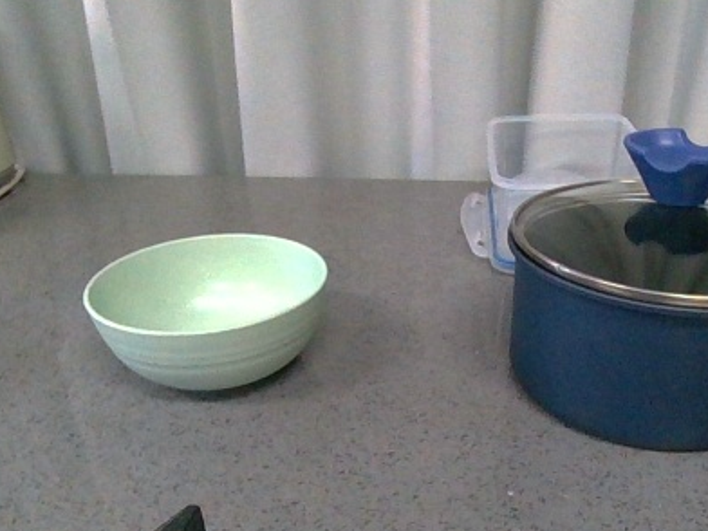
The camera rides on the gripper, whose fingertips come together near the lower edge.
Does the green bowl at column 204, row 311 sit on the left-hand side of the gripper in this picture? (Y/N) Y
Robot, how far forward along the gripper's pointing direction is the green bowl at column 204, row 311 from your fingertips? It's 34.1 centimeters.
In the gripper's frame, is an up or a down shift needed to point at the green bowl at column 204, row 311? It's down in the gripper's frame.
